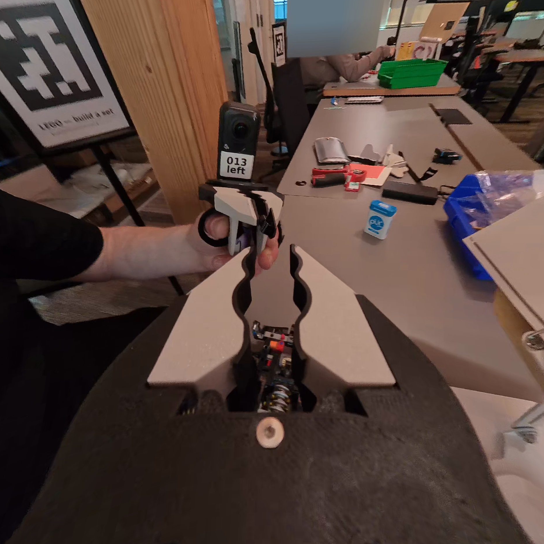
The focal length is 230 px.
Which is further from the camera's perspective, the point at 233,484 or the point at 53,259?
the point at 53,259

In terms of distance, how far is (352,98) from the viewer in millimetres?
1367

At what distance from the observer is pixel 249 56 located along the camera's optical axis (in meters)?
3.89

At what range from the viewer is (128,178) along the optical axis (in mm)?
2083

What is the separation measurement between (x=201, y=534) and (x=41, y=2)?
31.47 inches

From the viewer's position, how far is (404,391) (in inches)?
2.41

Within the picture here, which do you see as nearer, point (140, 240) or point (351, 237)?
point (140, 240)

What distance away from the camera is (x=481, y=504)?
0.04m

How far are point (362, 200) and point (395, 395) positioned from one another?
0.65 metres

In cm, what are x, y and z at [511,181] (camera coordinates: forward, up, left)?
(42.2, 16.4, -43.8)

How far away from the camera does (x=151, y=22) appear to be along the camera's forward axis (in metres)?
0.39

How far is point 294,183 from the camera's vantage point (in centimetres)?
72.0

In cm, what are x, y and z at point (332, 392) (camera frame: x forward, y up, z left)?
(6.0, -3.1, -1.6)

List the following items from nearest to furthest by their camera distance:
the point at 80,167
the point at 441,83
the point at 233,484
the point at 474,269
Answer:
the point at 233,484 < the point at 474,269 < the point at 441,83 < the point at 80,167

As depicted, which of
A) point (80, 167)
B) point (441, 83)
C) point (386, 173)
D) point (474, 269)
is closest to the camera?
point (474, 269)

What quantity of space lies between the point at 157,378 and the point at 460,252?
58.7 centimetres

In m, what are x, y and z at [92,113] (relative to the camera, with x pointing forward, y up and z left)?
(0.570, 0.385, 0.435)

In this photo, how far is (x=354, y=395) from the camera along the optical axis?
0.06 meters

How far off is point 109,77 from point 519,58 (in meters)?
4.21

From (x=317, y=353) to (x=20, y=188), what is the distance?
9.127 ft

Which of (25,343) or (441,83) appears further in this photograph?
(441,83)

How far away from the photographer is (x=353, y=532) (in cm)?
3.8

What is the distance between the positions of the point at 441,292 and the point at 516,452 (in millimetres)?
225
